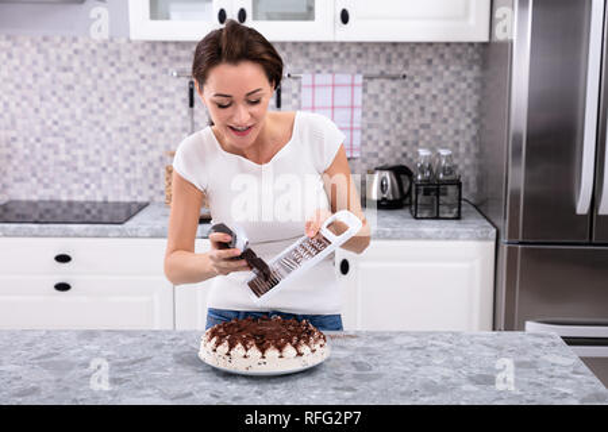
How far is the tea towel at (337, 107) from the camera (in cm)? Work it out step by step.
Edges: (349, 73), (350, 158)
True span ≈ 37.1 cm
Span in pixels = √((350 − 349)² + (158 − 73)²) = 85 px
Focal length ≈ 700 px
Depth = focal length × true span ÷ span in pixels = 700 × 37.1 ÷ 85 = 305.5 cm
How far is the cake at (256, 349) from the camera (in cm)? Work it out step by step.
Edges: (198, 348), (328, 343)
True span ≈ 23.5 cm
Span in pixels = √((328 − 198)² + (348 − 343)²) = 130 px
Depth = focal length × true span ÷ span in pixels = 700 × 23.5 ÷ 130 = 126.5 cm
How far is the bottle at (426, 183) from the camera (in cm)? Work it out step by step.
Edges: (424, 148), (424, 218)
True span ≈ 28.8 cm
Span in pixels = 218 − 148 = 70 px
Depth = focal length × true span ÷ span in pixels = 700 × 28.8 ÷ 70 = 288.0 cm
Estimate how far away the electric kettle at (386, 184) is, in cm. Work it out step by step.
Edges: (366, 186), (411, 186)
True span ≈ 19.4 cm
Span in pixels = 411 − 366 = 45 px
Depth = focal length × true span ÷ span in pixels = 700 × 19.4 ÷ 45 = 301.8 cm
